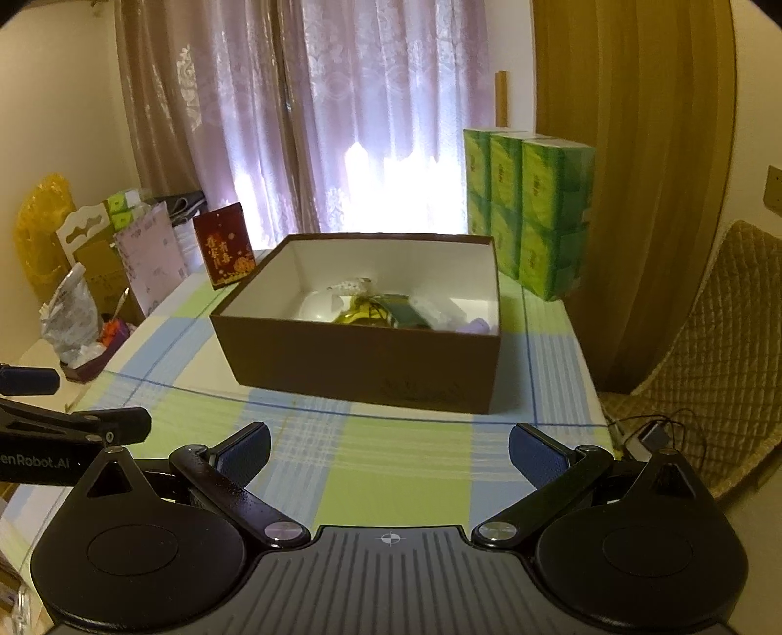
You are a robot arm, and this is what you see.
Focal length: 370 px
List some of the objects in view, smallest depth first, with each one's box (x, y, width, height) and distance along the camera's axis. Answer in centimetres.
- brown cardboard box: [211, 234, 289, 179]; 41.9 cm
- green tissue pack: [522, 138, 73, 92]; 45.7 cm
- green tissue pack: [489, 131, 58, 81]; 52.9 cm
- green tissue pack: [518, 217, 70, 84]; 55.0 cm
- green tissue pack: [490, 202, 32, 78]; 61.3 cm
- red greeting card: [194, 203, 61, 86]; 65.1 cm
- green tissue pack: [467, 191, 24, 45]; 67.7 cm
- brown cardboard box: [75, 234, 69, 91]; 105.8 cm
- green tissue pack: [104, 189, 38, 42]; 120.5 cm
- pink floral curtain: [117, 0, 374, 248]; 132.2 cm

